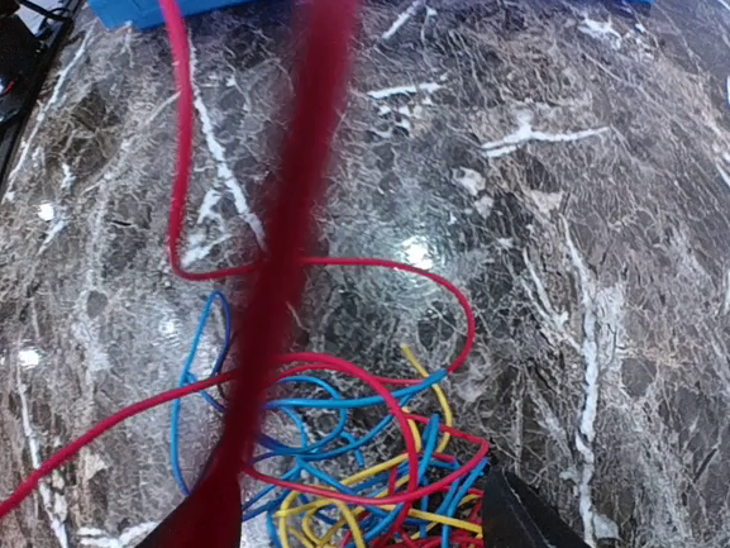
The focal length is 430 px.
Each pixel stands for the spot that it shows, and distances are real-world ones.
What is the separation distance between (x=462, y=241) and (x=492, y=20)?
163 mm

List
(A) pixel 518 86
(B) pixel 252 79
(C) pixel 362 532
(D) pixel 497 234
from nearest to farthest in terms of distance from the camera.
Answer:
(C) pixel 362 532, (D) pixel 497 234, (A) pixel 518 86, (B) pixel 252 79

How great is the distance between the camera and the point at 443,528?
0.425 ft

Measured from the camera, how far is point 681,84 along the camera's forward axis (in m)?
0.195

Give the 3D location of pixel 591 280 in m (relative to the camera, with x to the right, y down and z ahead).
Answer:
(0.093, 0.002, 0.162)

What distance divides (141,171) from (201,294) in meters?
0.103

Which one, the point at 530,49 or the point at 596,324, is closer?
the point at 596,324

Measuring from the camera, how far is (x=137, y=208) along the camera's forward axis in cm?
22.2

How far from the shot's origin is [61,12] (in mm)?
416

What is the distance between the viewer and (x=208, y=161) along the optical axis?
0.225 meters

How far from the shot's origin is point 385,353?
166 millimetres

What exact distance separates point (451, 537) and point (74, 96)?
41.0cm

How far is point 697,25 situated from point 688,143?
0.136m

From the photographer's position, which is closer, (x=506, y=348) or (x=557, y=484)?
(x=557, y=484)

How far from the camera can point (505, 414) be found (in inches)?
5.83

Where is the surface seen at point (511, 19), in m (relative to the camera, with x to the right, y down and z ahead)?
(0.095, -0.163, 0.236)

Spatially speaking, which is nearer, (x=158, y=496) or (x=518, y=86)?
(x=158, y=496)

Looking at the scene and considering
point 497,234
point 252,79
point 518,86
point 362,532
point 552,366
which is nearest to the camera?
point 362,532

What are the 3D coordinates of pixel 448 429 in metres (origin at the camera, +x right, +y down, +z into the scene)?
(0.030, 0.056, 0.149)

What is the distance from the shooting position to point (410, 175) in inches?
7.77

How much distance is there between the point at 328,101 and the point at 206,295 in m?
0.123

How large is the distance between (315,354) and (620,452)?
0.125 metres

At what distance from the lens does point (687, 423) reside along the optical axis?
0.430 ft
